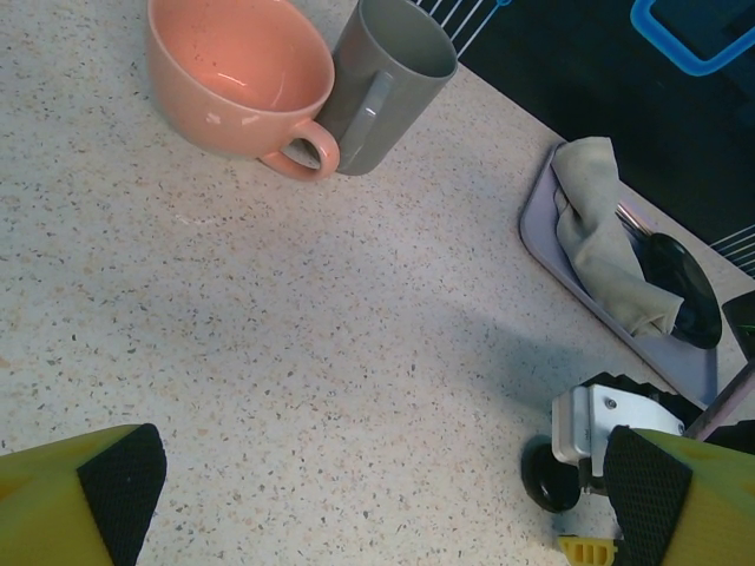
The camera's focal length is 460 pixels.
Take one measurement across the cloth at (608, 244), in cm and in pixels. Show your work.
Real size ≈ 23.5 cm
Opposite edges: (563, 145), (650, 334)
Size in pixels = √((650 - 563)² + (334 - 145)²) = 208 px
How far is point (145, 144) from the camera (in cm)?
30.8
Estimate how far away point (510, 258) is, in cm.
44.9
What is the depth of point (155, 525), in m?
0.225
